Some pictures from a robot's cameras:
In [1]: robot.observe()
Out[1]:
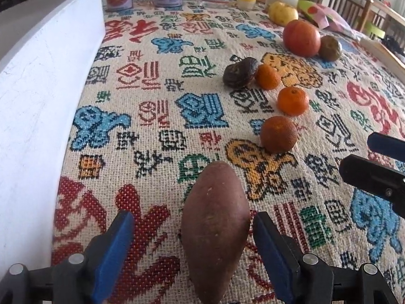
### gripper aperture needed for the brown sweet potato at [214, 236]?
Looks like 0.036 m.

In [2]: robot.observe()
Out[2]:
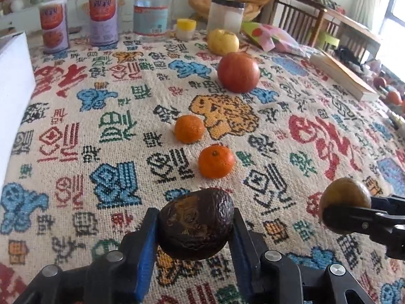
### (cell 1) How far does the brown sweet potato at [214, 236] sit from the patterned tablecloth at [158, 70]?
Approximately 0.208 m.

